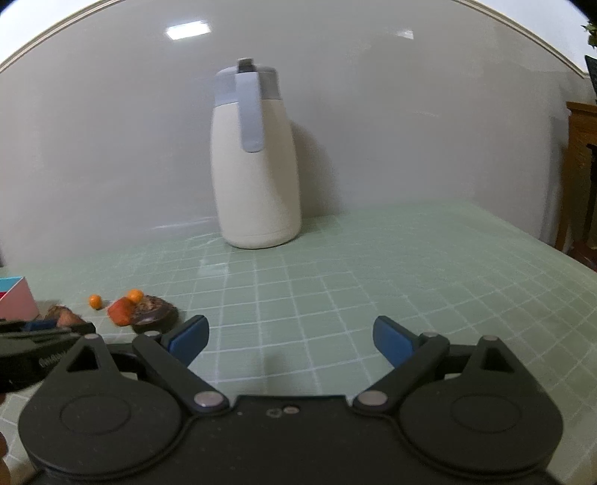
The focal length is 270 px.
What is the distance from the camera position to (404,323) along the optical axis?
8.95 inches

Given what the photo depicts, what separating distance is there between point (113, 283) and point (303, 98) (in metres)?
0.43

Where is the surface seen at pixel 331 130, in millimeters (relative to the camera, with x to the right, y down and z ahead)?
(70, -221, 462)

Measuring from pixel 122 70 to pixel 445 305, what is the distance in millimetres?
629

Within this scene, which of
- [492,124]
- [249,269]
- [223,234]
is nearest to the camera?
[249,269]

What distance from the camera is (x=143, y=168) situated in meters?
0.45

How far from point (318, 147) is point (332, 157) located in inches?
1.22

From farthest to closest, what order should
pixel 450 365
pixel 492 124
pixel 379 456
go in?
pixel 492 124 → pixel 450 365 → pixel 379 456

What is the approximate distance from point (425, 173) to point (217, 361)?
20.60 inches

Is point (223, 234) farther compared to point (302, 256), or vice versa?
point (223, 234)

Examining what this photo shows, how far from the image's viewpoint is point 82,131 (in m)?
0.40

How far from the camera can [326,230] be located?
44.7 cm

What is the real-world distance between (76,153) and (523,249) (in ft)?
2.74

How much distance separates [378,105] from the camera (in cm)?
45.1

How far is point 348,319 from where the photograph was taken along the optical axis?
0.791 ft

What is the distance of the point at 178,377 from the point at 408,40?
2.059 feet

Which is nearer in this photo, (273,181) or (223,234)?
(273,181)

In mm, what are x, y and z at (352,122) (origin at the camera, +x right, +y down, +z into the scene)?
(107, -240, 460)

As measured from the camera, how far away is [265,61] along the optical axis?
1.313ft

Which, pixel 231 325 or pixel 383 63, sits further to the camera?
pixel 383 63

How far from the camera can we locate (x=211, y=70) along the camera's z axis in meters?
0.40

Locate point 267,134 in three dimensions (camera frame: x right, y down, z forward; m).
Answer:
(-0.033, -0.154, 0.333)

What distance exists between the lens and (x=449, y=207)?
1.726ft
